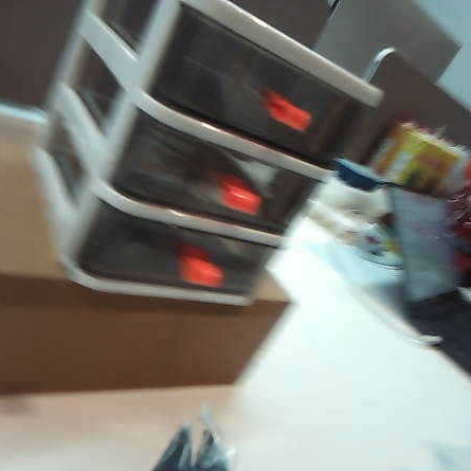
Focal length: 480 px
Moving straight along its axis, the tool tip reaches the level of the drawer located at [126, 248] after 16.7 cm.
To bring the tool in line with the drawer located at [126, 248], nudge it left.
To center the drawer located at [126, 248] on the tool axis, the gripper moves 5.6 cm left and 4.5 cm down.
